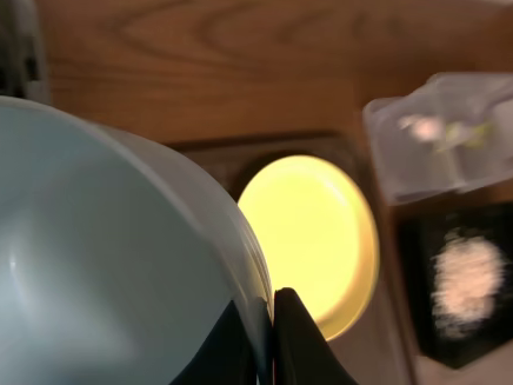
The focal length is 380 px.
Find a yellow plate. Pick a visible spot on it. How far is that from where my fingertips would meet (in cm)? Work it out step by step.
Where the fingertips would meet: at (256, 308), depth ≈ 9.5 cm
Yellow plate: at (302, 204), depth ≈ 41.5 cm
Forward = object depth - fingertip depth = 41.5 - 9.5 = 32.0 cm
Right of the fingertips ≈ 4.7 cm
Down from the fingertips ≈ 0.0 cm
Total distance = √(forward² + right² + down²) = √(32.0² + 4.7² + 0.0²) = 32.3 cm
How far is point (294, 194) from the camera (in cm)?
41.1
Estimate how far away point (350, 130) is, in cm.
48.2
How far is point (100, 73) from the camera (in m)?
0.34
